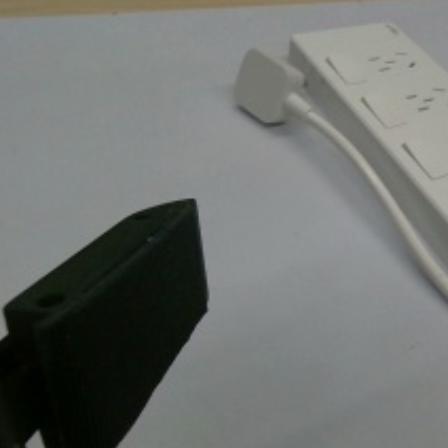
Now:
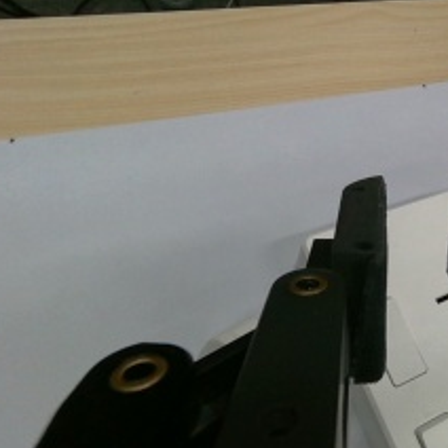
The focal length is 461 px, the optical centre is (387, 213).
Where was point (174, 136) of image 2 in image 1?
[205, 18]
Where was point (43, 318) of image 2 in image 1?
[146, 80]
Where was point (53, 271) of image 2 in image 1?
[148, 64]
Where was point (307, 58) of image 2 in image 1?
out of view
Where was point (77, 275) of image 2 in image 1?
[161, 67]
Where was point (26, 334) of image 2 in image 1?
[138, 86]
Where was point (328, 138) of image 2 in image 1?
[299, 21]
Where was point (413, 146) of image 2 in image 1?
[353, 26]
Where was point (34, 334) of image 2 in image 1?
[143, 86]
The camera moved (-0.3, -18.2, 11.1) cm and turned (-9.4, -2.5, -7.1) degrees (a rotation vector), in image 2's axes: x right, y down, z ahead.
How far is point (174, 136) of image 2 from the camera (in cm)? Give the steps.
Match in image 1: (205, 18)
Lens distortion: small
Corrected for the turn = (205, 18) rotated by (9.4, 2.5, 7.1) degrees = (244, -97)
Parallax in y = -97 - 136 = -233 px
Pixels from centre = -97 - 213 = -310 px
Depth = (focal length · move down - pixels from centre · move ahead) / parallax = (461 · (-18.2) - (-310) · 11.1) / (-233) = (-8390.2 - (-3441)) / (-233) = -4949.2 / (-233) = 21.2 cm
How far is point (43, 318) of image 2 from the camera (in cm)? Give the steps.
Match in image 1: (146, 80)
Lens distortion: small
Corrected for the turn = (146, 80) rotated by (9.4, 2.5, 7.1) degrees = (179, -33)
Parallax in y = -33 - 318 = -351 px
Pixels from centre = -33 - 213 = -246 px
Depth = (focal length · move down - pixels from centre · move ahead) / parallax = (461 · (-18.2) - (-246) · 11.1) / (-351) = (-8390.2 - (-2730.6)) / (-351) = -5659.6 / (-351) = 16.1 cm
